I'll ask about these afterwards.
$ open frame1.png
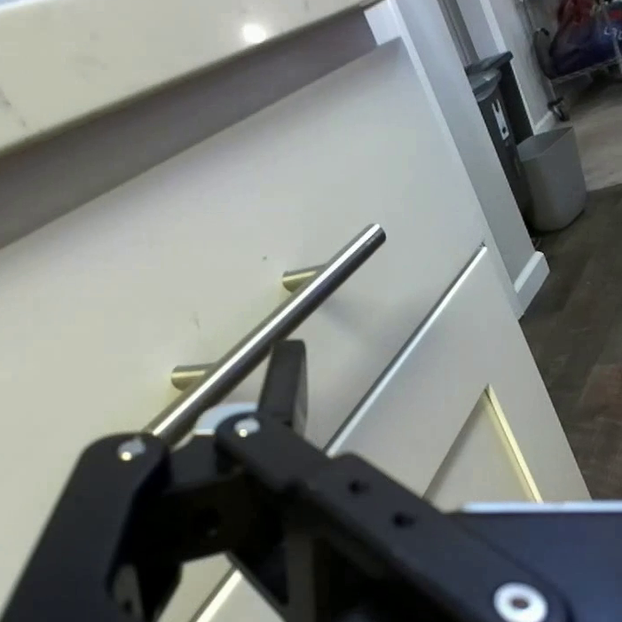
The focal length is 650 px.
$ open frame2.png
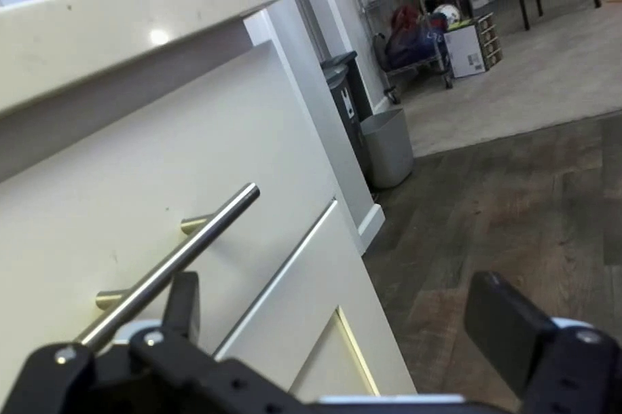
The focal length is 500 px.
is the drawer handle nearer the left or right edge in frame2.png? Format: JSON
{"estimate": "left"}
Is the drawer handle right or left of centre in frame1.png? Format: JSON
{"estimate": "left"}
